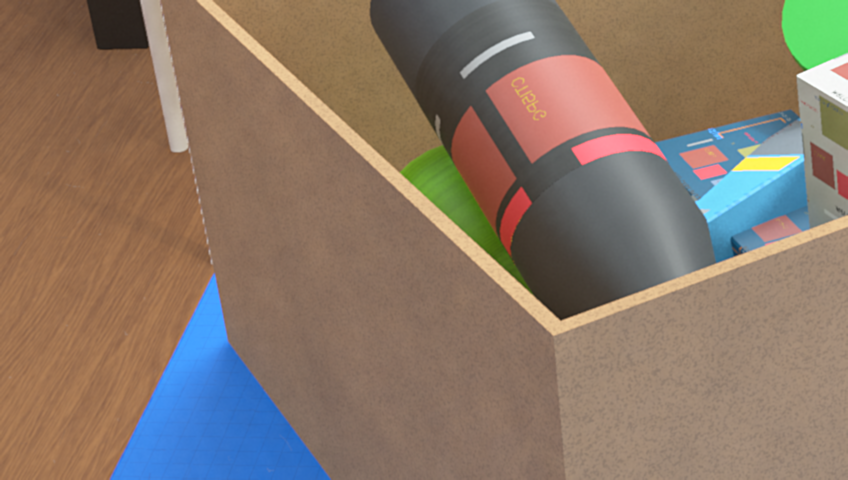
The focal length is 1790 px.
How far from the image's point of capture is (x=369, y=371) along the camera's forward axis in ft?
1.86

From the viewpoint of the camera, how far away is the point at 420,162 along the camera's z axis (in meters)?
0.65

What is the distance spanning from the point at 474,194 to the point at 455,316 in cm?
12.6

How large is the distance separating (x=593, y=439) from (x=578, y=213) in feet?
0.42

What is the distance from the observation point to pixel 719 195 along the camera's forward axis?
0.66m

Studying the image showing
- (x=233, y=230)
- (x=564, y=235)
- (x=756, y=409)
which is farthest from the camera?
(x=233, y=230)

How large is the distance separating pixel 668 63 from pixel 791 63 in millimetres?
67

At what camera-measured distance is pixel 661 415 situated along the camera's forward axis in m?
0.45

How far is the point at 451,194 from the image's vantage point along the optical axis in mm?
629

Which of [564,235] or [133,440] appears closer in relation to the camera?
[564,235]

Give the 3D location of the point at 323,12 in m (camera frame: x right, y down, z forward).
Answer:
(-0.039, -0.088, 0.694)

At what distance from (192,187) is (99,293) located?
0.992ft

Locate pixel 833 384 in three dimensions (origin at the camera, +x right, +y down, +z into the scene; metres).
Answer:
(0.107, 0.038, 0.469)

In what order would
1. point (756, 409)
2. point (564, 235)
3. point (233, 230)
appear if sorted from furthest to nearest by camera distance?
1. point (233, 230)
2. point (564, 235)
3. point (756, 409)

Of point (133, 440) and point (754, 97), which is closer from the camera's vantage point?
point (133, 440)

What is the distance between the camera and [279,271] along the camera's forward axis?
2.074ft

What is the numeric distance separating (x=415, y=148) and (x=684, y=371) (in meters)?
0.31

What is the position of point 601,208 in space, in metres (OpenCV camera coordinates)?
(0.055, -0.010, 0.552)

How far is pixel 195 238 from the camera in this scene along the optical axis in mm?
2607

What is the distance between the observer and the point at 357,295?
21.82 inches

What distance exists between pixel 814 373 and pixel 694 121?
347 mm

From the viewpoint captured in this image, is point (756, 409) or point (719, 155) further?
point (719, 155)

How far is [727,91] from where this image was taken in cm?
80.1
